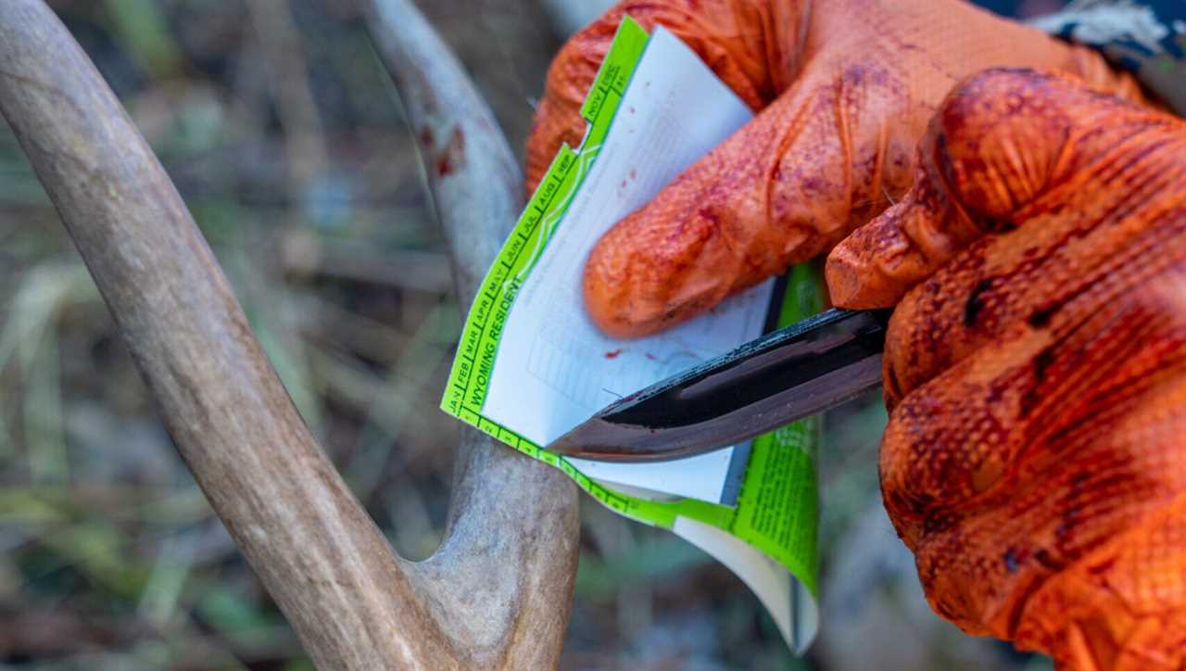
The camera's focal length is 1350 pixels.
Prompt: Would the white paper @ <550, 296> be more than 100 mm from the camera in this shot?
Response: Yes

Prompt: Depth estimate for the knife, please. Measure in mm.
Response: ~284 mm

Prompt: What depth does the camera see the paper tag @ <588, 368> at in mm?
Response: ~314 mm

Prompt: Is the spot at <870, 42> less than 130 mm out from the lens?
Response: No

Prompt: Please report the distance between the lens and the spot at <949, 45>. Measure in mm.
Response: ~318 mm

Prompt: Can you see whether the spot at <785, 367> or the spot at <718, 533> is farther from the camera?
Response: The spot at <718, 533>

